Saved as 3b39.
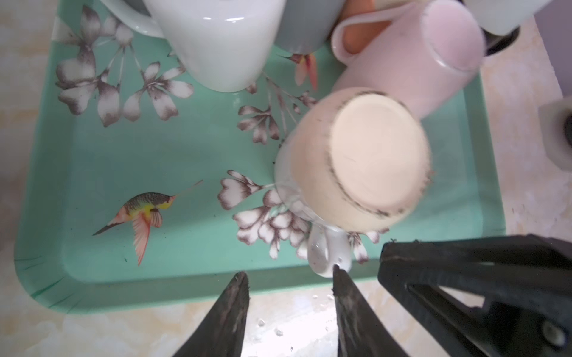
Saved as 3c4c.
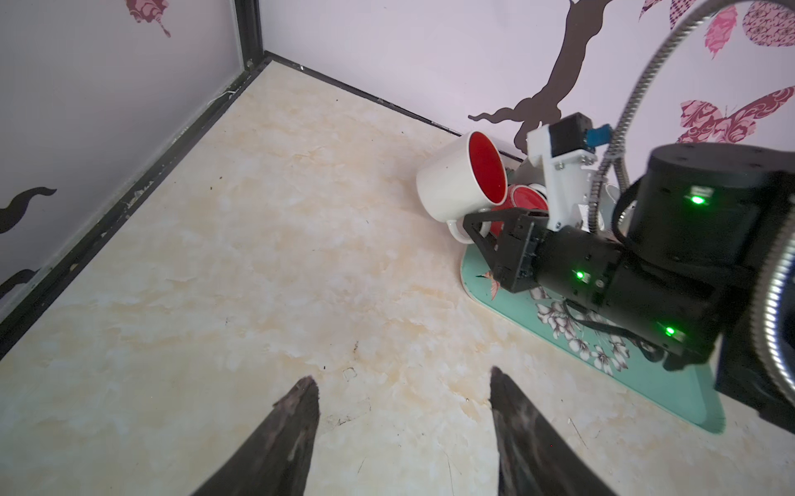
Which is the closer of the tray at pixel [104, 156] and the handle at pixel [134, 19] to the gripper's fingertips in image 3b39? tray
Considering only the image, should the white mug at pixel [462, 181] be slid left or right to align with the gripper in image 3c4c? left
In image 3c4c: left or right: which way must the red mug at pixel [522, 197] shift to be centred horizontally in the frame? left
